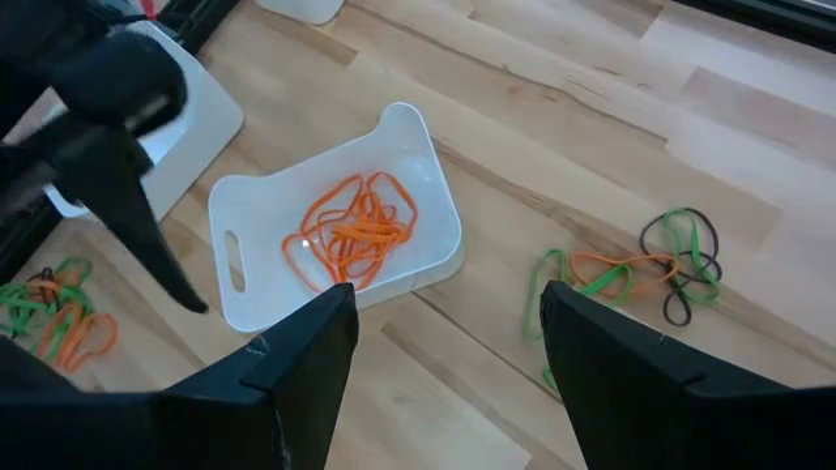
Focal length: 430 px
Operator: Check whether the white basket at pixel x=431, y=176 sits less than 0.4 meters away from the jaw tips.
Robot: Yes
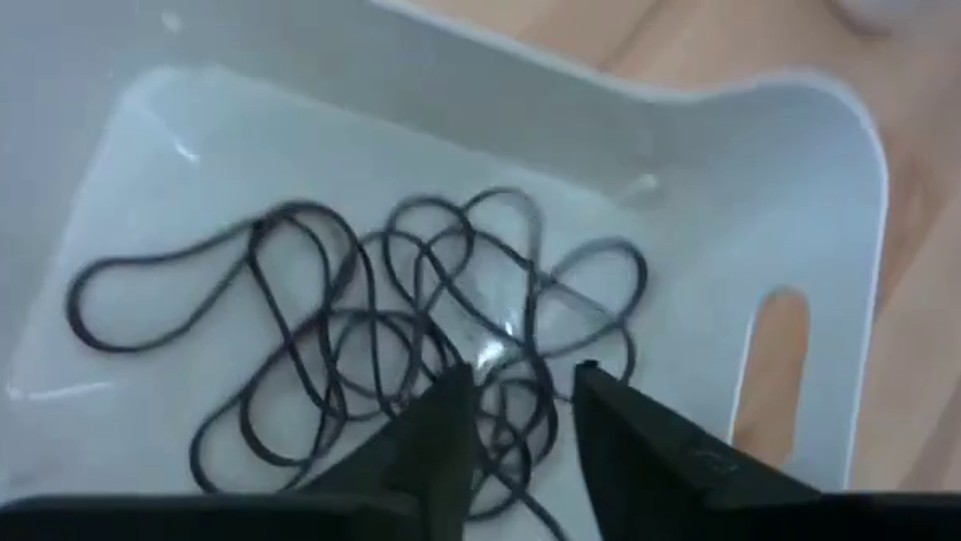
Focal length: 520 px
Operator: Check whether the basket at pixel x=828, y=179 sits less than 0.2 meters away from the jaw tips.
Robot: Yes
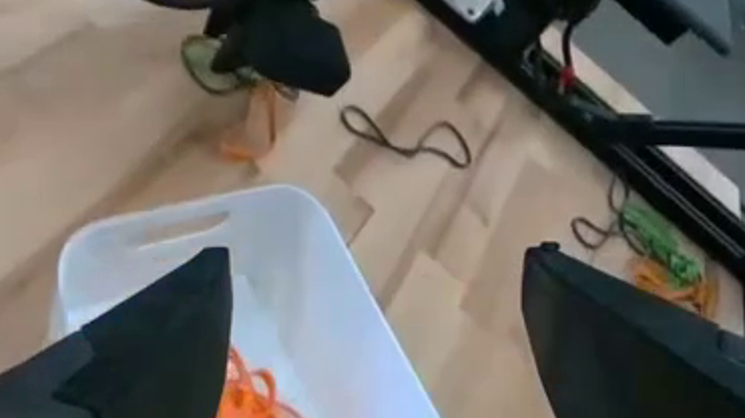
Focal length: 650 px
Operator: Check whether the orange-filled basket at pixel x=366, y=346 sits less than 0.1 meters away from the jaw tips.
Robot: No
